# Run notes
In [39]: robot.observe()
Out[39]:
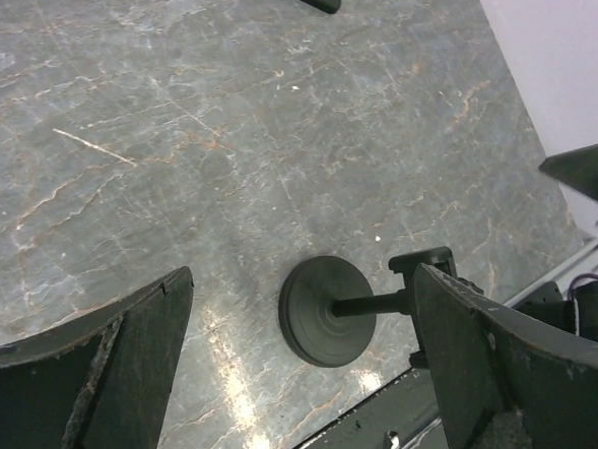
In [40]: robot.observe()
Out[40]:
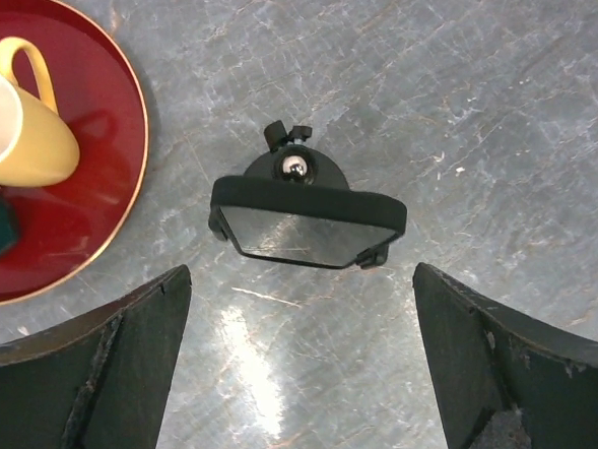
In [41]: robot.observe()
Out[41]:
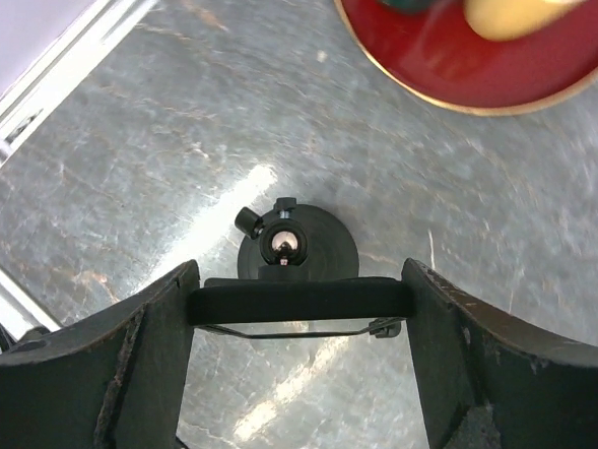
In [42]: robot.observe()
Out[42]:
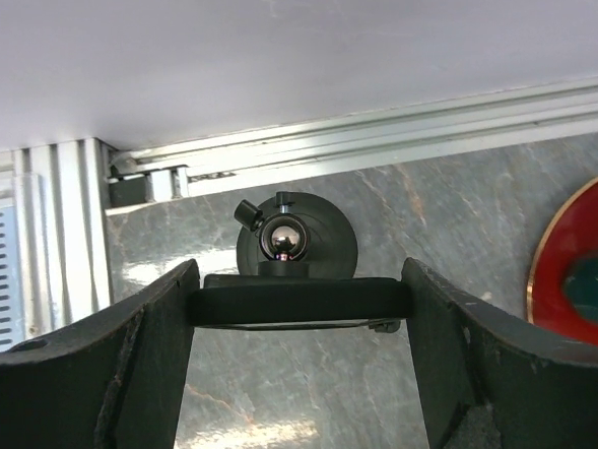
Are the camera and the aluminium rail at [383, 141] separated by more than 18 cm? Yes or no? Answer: Yes
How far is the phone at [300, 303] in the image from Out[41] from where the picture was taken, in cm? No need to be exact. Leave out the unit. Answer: 13
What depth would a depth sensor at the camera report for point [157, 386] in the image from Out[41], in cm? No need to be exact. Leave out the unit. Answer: 10
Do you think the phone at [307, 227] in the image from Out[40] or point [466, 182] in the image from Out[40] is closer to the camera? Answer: phone at [307, 227] in the image from Out[40]
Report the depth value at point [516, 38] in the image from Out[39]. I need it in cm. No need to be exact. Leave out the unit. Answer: 74
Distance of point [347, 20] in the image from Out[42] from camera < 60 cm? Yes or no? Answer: Yes
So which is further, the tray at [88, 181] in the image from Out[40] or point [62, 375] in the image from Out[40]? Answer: tray at [88, 181] in the image from Out[40]
